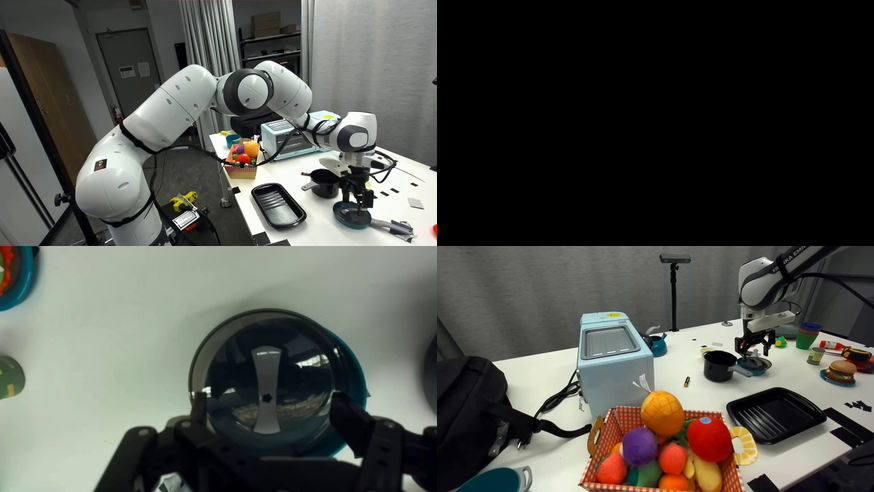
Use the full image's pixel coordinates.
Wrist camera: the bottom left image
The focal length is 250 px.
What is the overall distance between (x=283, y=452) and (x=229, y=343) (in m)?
0.095

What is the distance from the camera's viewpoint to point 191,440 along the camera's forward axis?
0.105 m

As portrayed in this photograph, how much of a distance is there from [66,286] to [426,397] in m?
0.309

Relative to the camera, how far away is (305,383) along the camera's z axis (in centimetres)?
18.0

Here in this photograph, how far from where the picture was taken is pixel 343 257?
177 millimetres

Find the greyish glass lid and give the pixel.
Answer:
(235, 359)

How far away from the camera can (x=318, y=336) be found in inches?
6.72

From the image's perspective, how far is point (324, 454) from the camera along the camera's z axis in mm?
184

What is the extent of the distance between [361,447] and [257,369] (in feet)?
0.270

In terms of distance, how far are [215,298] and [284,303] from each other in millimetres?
53

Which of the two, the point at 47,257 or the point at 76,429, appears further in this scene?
the point at 76,429

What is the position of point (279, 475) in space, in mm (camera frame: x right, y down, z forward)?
(19, 33, 79)

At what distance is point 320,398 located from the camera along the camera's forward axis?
18.1cm

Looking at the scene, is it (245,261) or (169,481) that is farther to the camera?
(169,481)

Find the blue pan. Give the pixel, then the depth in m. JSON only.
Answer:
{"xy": [359, 379], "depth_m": 0.169}

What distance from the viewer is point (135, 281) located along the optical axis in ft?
0.700

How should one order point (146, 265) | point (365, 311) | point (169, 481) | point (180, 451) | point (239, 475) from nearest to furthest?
point (239, 475)
point (180, 451)
point (365, 311)
point (146, 265)
point (169, 481)

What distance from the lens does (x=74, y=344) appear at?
23.8cm

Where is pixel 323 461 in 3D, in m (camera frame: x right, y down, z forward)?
(0.040, 0.035, 0.095)
